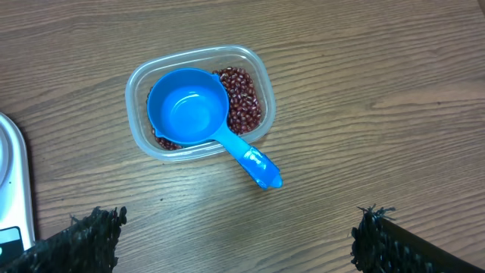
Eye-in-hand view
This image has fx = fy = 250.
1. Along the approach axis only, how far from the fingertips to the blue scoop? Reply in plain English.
The forward offset of the blue scoop from the gripper's fingertips along the gripper's axis is 226 millimetres.
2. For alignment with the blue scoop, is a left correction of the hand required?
Yes.
